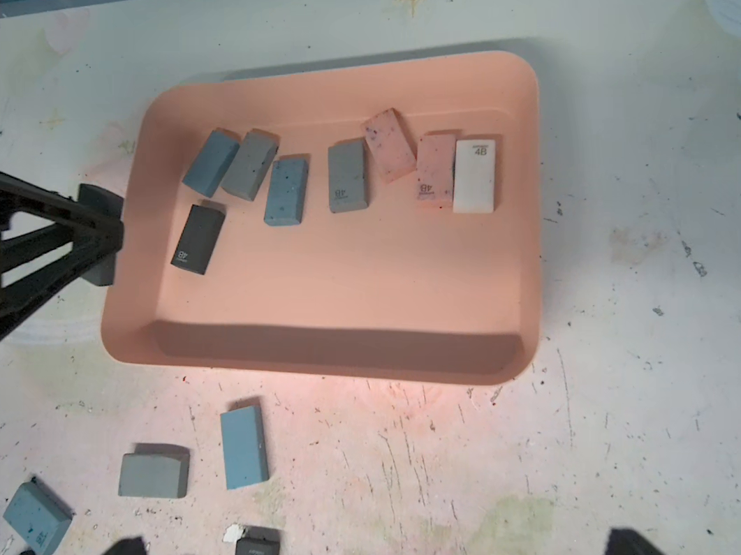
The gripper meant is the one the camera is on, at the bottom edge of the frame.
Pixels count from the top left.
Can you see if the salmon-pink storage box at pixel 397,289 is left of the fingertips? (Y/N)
N

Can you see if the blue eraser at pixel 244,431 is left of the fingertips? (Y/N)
Y

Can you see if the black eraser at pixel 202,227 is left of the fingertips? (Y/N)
Y

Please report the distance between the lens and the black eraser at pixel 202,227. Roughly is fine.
0.35 metres

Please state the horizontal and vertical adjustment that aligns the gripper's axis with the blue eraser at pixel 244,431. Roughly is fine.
left 0.08 metres / down 0.13 metres

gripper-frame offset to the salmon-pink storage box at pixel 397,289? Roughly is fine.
right 0.02 metres / down 0.05 metres / forward 0.21 metres

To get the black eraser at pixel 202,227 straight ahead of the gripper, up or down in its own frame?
down

